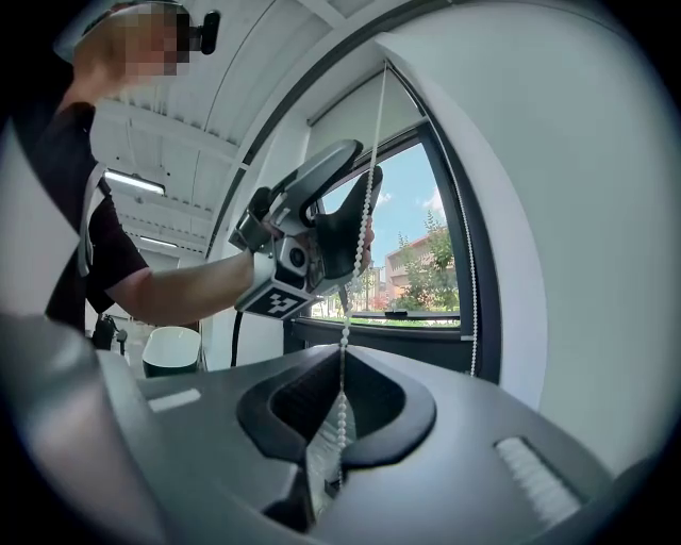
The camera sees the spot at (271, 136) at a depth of 1123 mm.
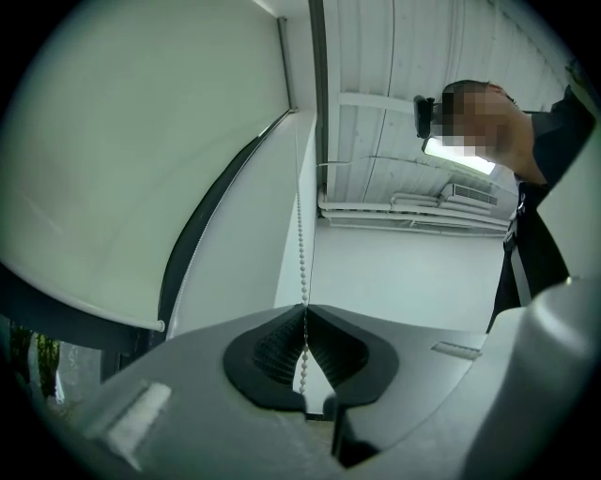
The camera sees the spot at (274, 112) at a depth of 660 mm.
